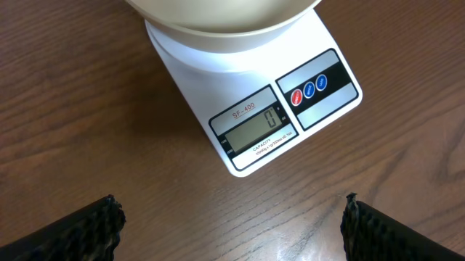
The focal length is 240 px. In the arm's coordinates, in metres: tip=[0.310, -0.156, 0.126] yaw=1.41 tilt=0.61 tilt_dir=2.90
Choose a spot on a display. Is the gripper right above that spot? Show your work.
Display: pixel (260, 125)
Spot straight below the gripper: (225, 186)
Error right in the image ~ 0.031 m
Error up in the image ~ 0.057 m
Image right, in the arm's axes = (cos(yaw), sin(yaw)) = (cos(1.41), sin(1.41)) = (0.160, 0.987)
Image up, in the arm's axes = (-sin(yaw), cos(yaw)) = (-0.987, 0.160)
Move = error right * image right + error up * image up = 0.031 * (0.160, 0.987) + 0.057 * (-0.987, 0.160) = (-0.051, 0.040) m
Goal = tip + move = (0.310, -0.156) + (-0.051, 0.040) = (0.259, -0.116) m
Length of the move = sqrt((-0.051)**2 + 0.040**2) = 0.065 m
Lined up (within 0.02 m)? 0.065 >= 0.02, so no
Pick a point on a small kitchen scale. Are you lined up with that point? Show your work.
Small kitchen scale: pixel (267, 93)
Spot straight below the gripper: (225, 186)
Error right in the image ~ 0.037 m
Error up in the image ~ 0.086 m
Image right, in the arm's axes = (cos(yaw), sin(yaw)) = (cos(1.41), sin(1.41)) = (0.160, 0.987)
Image up, in the arm's axes = (-sin(yaw), cos(yaw)) = (-0.987, 0.160)
Move = error right * image right + error up * image up = 0.037 * (0.160, 0.987) + 0.086 * (-0.987, 0.160) = (-0.079, 0.050) m
Goal = tip + move = (0.310, -0.156) + (-0.079, 0.050) = (0.231, -0.106) m
Length of the move = sqrt((-0.079)**2 + 0.050**2) = 0.093 m
Lined up (within 0.02 m)? 0.093 >= 0.02, so no
